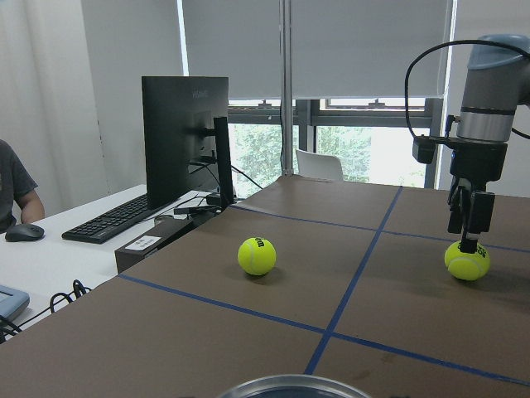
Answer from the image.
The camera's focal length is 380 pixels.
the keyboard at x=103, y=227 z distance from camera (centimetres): 116.2
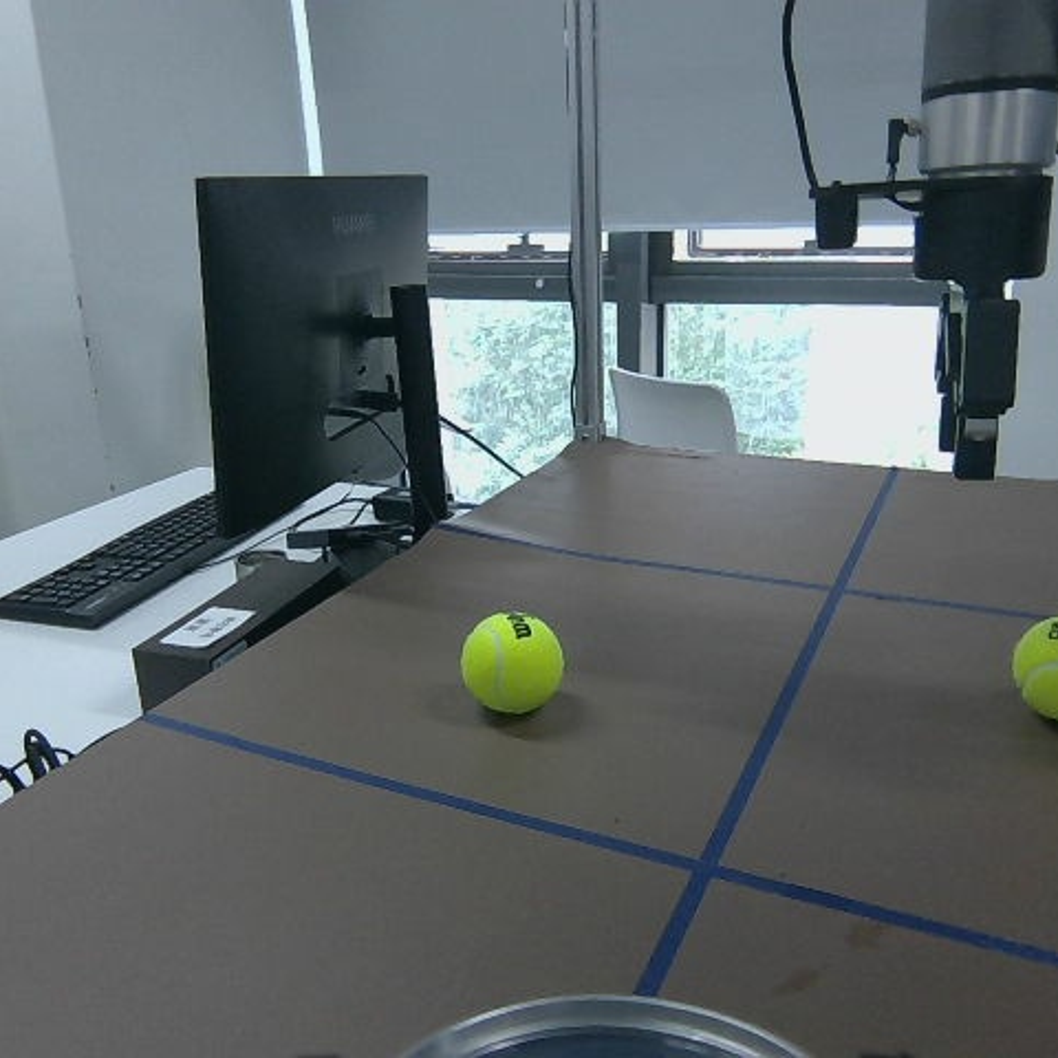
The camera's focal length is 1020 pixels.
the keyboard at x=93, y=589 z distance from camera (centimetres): 114.7
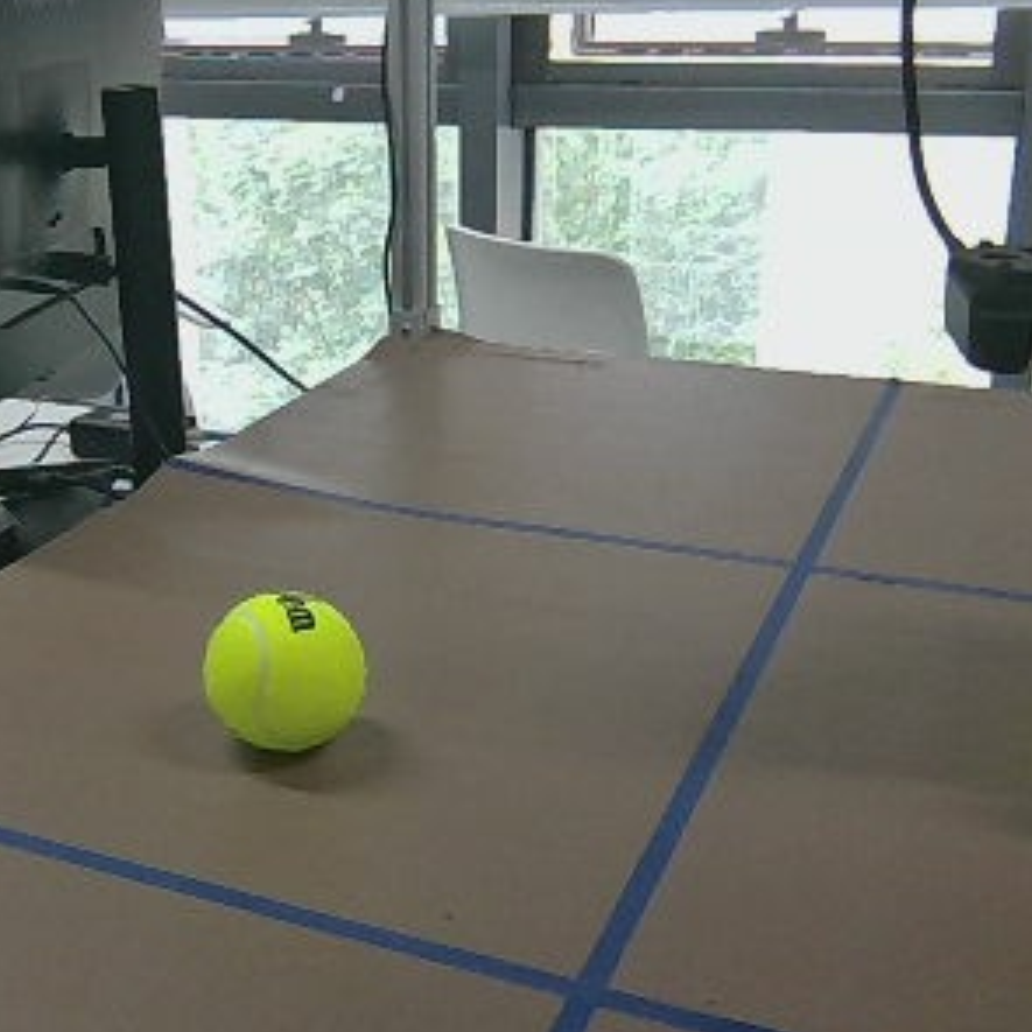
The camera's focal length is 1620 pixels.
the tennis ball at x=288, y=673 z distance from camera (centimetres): 67.1
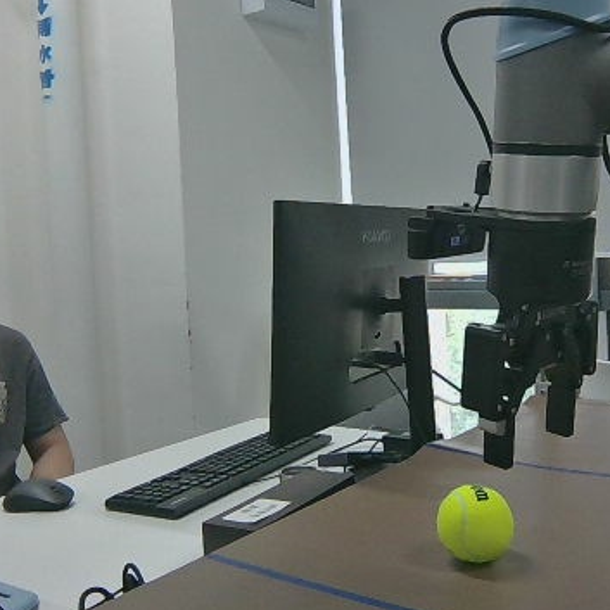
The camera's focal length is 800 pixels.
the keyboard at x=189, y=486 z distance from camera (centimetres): 125.6
